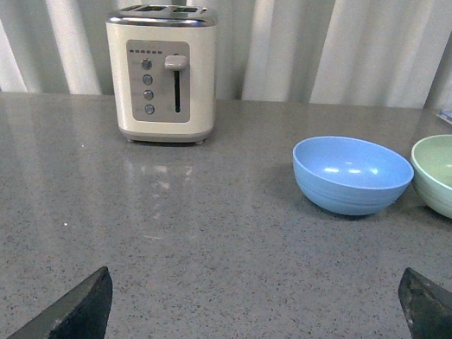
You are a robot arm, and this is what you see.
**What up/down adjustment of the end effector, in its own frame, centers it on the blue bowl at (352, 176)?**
Down: 11.8 centimeters

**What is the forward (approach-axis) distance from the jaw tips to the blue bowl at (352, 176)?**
32.6 centimeters

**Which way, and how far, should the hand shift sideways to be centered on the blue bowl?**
Right: 16.2 centimeters

